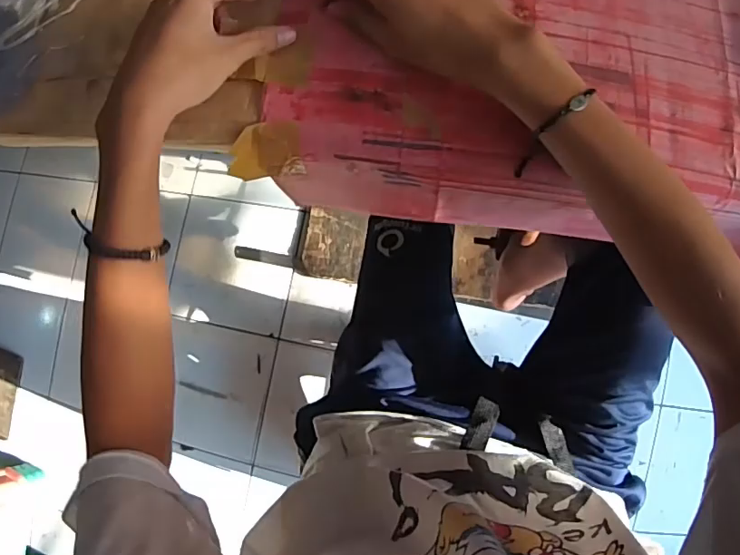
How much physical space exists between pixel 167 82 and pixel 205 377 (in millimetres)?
1012

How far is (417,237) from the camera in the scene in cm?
63.9

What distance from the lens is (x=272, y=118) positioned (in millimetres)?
361

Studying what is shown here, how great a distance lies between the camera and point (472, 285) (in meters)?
1.198

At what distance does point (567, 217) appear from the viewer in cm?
40.4

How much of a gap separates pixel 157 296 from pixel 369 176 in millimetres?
172

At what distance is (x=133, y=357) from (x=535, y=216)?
302 millimetres

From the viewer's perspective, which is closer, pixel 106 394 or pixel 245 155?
pixel 106 394

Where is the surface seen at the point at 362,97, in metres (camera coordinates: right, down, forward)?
(-0.004, -0.120, 0.358)

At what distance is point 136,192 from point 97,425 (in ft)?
0.534

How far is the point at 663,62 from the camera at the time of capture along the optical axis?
34.4cm

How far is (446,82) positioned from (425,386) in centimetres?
30.5

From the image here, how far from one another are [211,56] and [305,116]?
0.075 meters

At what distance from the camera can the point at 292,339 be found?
47.90 inches

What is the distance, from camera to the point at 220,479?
1.151 m

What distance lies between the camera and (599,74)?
0.348 metres

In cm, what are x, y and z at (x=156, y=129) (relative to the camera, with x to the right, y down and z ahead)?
(-12.5, -8.8, 30.5)

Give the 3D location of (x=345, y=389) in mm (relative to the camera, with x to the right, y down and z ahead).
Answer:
(-24, 116, 571)

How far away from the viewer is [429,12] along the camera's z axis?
306 millimetres
